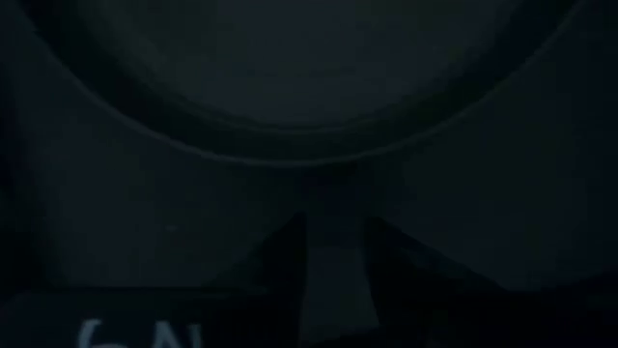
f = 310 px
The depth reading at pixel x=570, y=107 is six inches.
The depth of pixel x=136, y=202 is six inches.
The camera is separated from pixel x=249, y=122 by six inches.
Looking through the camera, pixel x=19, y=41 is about six inches away.
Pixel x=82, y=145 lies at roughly six inches from the camera.
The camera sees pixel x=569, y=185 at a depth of six inches.
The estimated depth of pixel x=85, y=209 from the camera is six inches.
